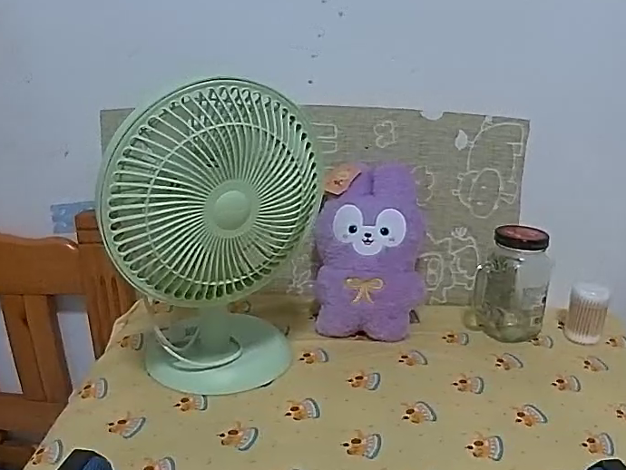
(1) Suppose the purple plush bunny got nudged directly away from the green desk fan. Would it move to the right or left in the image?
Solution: right
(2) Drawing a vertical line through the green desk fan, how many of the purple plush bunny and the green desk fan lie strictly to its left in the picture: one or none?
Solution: none
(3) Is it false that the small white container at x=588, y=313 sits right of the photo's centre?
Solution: no
